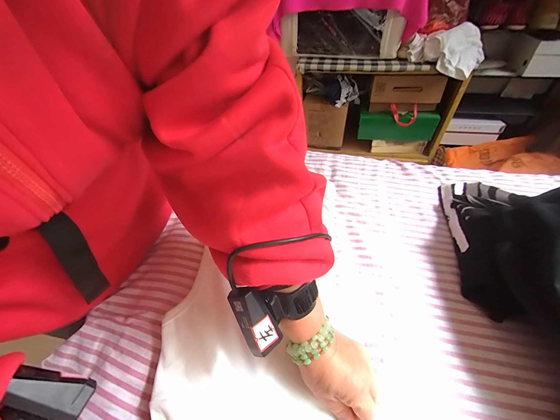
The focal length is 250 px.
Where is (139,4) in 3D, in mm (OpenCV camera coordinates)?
(-82, -120, 144)

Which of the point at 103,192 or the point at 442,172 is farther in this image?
the point at 442,172

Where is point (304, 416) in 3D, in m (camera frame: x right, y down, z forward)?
(0.028, 0.242, 0.288)

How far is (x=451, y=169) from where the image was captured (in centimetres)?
58.3

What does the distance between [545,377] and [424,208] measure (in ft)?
0.987

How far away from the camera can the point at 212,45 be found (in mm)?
159

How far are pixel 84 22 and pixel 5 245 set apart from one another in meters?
0.234

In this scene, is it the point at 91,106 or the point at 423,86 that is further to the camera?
the point at 423,86

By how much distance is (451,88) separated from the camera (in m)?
0.992

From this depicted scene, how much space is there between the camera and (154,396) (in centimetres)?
29.2

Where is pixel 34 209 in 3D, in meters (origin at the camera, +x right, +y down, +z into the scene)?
(-0.178, -0.001, 0.177)

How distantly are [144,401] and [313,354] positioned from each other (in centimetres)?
22.5

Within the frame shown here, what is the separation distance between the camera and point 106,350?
357 mm

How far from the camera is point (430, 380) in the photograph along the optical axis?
323 millimetres

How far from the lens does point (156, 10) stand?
14.5 cm

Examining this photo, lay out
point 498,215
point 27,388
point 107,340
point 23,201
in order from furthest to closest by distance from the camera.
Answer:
point 498,215 > point 107,340 > point 27,388 > point 23,201

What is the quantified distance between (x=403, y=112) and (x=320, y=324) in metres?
1.152

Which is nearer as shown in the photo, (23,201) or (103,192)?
(23,201)

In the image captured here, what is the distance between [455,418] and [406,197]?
37.9 centimetres

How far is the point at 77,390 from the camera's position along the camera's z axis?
228mm

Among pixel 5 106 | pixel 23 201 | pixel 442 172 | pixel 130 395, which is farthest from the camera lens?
pixel 442 172

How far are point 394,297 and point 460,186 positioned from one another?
0.317 metres

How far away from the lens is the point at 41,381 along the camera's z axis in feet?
0.706
